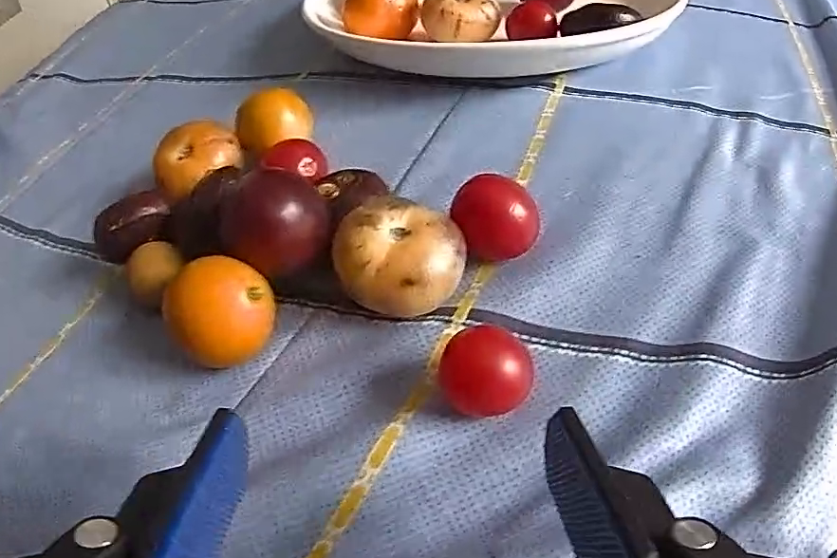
If the robot pushed the dark purple fruit located at column 134, row 220 sideways toward the tomato located at column 487, row 366, would it push to the left or right, as seen by the camera?

right

If this photo were rotated a quarter turn anticlockwise, which part would the dark purple fruit located at column 134, row 220 end up in, bottom or top?

bottom

